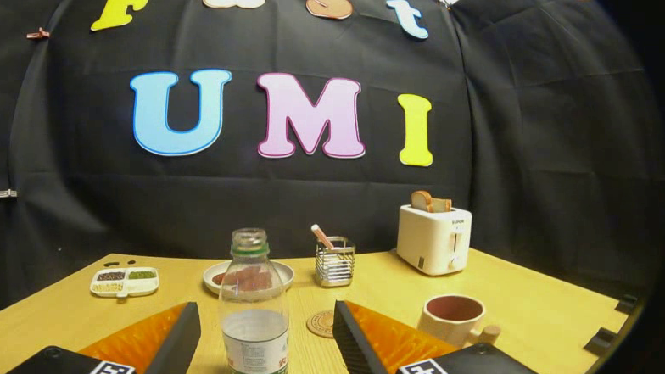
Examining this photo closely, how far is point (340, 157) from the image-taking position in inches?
34.61

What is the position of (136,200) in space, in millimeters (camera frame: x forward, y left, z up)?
(654, 555, -43)

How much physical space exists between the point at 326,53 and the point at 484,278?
3.006ft

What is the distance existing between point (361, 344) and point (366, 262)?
25.68 inches

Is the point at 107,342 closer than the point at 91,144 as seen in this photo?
Yes

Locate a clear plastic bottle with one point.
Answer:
[255, 317]

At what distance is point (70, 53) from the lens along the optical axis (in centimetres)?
51.8

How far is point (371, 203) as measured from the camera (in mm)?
914

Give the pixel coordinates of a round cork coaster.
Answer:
(321,323)

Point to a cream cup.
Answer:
[455,320]

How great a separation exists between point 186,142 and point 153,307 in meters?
0.529

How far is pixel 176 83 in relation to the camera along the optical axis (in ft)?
2.240

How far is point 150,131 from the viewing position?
0.659m

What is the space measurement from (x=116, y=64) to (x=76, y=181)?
0.459m

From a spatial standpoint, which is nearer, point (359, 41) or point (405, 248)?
point (405, 248)

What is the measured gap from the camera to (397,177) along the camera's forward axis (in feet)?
3.169

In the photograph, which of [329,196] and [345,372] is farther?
[329,196]

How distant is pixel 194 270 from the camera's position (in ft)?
1.984

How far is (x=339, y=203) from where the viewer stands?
34.22 inches

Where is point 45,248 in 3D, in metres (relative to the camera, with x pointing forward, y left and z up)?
(0.519, 0.924, -0.235)

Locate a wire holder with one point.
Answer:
(334, 260)

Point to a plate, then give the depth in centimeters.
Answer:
(210,273), 56.5 centimeters

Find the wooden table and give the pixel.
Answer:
[521,301]
